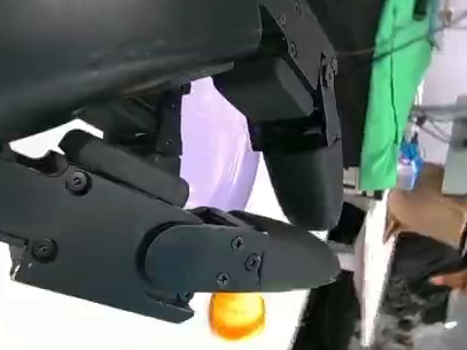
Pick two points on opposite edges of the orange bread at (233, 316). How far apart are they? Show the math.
True size ≈ 6.1 cm
Edge pixels: (209, 316), (265, 316)
Size in pixels = 265 − 209 = 56 px
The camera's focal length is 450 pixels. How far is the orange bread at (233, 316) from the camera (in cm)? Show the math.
Depth = focal length × true size / size in pixels = 450 × 6.1 / 56 = 49.0 cm
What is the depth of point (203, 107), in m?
0.416
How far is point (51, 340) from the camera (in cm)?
27.8
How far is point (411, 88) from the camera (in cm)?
118.0
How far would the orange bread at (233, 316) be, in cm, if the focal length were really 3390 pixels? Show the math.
Depth = focal length × true size / size in pixels = 3390 × 6.1 / 56 = 369.3 cm
